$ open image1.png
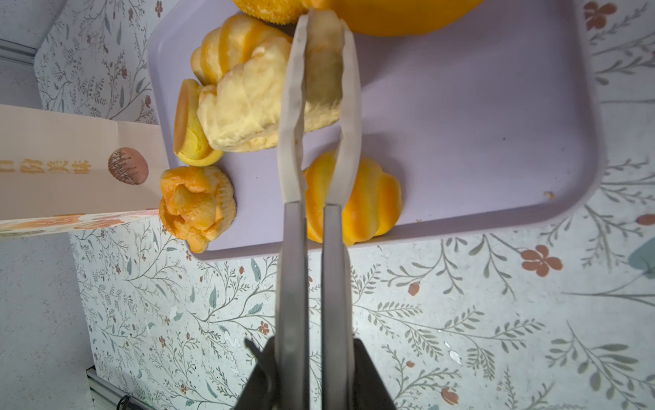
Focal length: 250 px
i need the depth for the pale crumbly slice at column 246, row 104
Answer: 14.1 centimetres
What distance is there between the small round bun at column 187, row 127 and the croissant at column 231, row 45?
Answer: 7.4 centimetres
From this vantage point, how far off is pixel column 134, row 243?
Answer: 41.4 centimetres
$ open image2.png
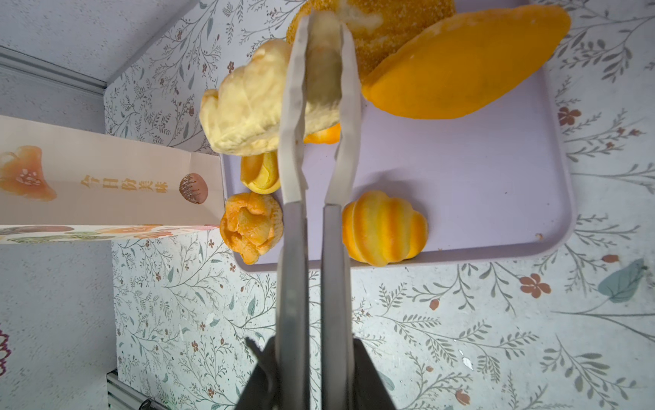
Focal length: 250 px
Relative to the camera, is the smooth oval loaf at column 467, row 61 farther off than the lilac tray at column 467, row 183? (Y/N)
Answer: N
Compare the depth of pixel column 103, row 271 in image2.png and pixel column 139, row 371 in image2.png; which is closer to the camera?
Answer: Pixel column 139, row 371 in image2.png
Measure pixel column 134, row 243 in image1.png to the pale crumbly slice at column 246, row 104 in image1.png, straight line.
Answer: 40.9 centimetres
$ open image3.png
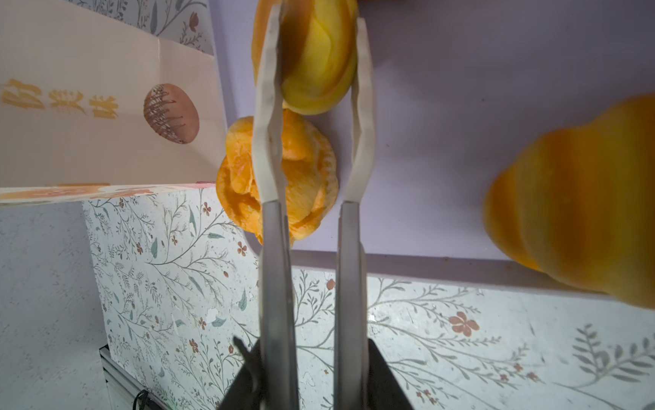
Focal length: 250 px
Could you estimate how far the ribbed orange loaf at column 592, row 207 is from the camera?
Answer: 8.6 centimetres
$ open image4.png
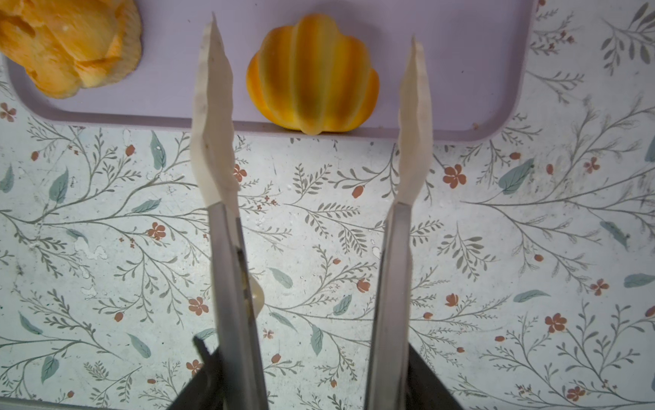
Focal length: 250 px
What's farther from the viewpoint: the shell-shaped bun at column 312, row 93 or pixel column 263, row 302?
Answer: Pixel column 263, row 302
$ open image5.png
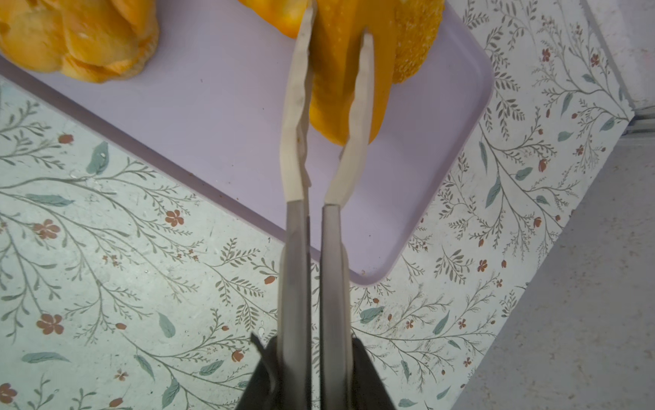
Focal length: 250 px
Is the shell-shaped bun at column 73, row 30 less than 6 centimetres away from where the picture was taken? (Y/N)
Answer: N
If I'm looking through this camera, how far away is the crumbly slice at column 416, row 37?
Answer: 21.1 centimetres
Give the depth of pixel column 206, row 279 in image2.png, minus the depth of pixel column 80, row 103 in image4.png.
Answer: 23.8 centimetres
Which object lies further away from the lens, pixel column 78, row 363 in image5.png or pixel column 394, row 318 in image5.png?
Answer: Pixel column 394, row 318 in image5.png
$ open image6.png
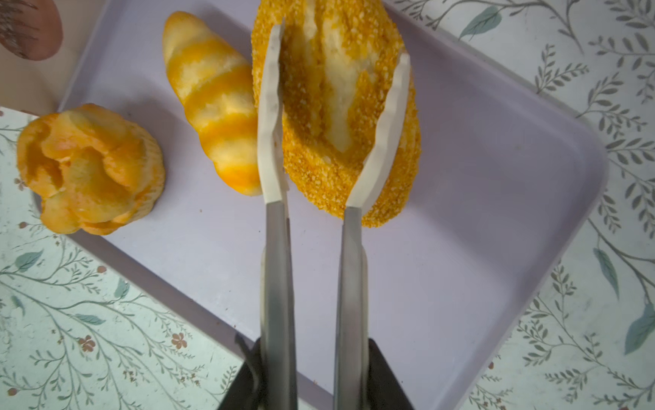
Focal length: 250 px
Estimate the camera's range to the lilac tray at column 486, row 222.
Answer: 19.8 centimetres
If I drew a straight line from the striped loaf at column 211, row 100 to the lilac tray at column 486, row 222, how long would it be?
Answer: 21.5 centimetres
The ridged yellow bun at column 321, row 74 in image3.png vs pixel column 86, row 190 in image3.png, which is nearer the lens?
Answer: The ridged yellow bun at column 321, row 74 in image3.png
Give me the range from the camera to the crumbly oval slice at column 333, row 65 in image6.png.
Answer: 11.9 centimetres
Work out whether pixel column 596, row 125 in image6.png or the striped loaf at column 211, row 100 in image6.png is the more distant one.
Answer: Pixel column 596, row 125 in image6.png
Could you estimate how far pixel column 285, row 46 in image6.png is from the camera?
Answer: 12.0 centimetres
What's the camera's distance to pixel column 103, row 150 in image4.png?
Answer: 20.4 centimetres
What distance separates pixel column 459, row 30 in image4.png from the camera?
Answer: 19.3 centimetres
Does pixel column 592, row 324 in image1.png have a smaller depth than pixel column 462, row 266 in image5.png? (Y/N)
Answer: Y
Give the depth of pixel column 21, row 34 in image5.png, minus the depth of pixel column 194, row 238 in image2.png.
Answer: -31.6 centimetres
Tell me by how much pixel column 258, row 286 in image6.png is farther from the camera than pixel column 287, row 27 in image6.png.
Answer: 8.8 centimetres
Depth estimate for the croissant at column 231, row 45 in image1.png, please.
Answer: 21.1 centimetres
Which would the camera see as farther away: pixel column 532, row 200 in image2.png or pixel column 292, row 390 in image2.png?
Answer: Pixel column 532, row 200 in image2.png
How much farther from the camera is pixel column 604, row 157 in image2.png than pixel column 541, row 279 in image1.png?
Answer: 3.2 centimetres
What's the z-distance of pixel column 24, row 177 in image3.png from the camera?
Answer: 12.9 centimetres
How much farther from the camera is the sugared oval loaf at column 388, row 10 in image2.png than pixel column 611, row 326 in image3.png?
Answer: 9.7 centimetres
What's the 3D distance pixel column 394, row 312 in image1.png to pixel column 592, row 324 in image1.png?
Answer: 11.6 centimetres
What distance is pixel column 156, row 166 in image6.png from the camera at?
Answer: 19.1 centimetres
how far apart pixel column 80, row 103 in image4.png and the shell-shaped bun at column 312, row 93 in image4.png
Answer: 19.3 centimetres
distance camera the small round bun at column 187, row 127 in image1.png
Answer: 20.6 centimetres
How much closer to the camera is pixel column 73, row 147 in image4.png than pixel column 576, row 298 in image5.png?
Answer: 19.5 centimetres
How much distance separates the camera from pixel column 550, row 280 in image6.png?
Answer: 20.2 centimetres
